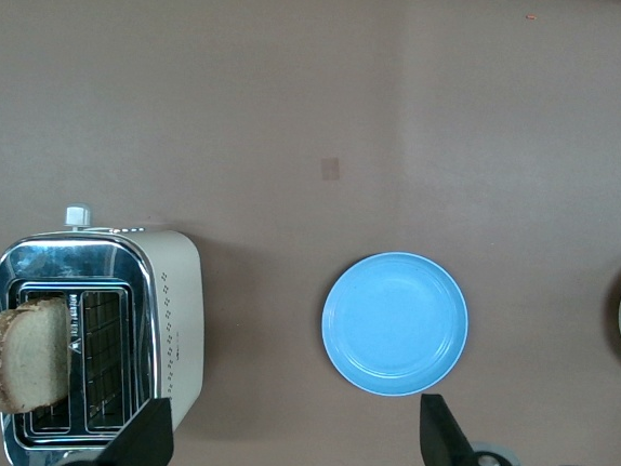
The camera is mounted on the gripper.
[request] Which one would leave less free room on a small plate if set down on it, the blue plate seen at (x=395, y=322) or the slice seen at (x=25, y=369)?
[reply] the blue plate
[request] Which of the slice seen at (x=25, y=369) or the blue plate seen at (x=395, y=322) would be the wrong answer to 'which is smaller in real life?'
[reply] the blue plate
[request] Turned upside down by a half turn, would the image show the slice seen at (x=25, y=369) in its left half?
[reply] no
